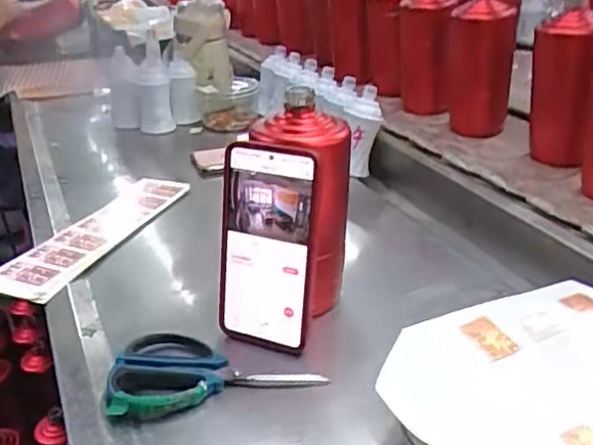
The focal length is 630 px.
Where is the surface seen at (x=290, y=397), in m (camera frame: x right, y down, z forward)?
(-0.005, 0.133, 0.474)

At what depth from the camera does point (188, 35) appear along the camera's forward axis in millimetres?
1108

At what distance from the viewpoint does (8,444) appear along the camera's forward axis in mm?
965

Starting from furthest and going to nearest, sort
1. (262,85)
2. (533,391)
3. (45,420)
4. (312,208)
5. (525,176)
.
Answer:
(262,85) → (45,420) → (525,176) → (312,208) → (533,391)

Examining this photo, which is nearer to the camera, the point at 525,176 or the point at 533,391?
the point at 533,391

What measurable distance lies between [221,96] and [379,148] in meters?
0.32

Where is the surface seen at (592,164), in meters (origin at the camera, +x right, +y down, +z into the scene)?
(0.327, -0.064, 0.705)

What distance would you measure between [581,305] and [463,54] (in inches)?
20.25

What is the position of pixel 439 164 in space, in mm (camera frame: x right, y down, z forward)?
(192, -78, 846)

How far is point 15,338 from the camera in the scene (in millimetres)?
1223

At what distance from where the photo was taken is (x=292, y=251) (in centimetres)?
49.5

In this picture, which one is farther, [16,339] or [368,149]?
[16,339]

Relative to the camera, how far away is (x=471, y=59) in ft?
3.08

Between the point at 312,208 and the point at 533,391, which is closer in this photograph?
the point at 533,391

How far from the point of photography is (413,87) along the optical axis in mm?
1048

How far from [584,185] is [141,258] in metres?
0.50

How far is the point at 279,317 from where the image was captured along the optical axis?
0.52 metres

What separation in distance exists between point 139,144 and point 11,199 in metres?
0.47

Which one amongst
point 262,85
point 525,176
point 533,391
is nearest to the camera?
point 533,391

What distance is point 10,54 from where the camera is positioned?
154.7 cm

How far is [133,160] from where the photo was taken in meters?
1.07

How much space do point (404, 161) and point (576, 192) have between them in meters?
0.27

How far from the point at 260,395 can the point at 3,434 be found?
68.1 centimetres
